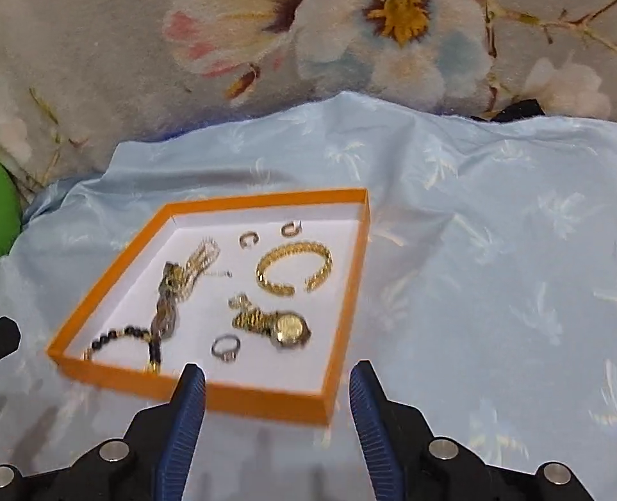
the gold watch near (279, 328) camera range	246 millimetres.
the blue cloth near (564, 360) to the gold watch near (279, 328) dist	182 millimetres.
viewer distance to point (182, 72)	423 millimetres.
range point (182, 72) to point (395, 84)	248 millimetres.
point (395, 84) range from camera	416 millimetres.
larger camera distance point (196, 79) or point (391, 168)	Point (196, 79).
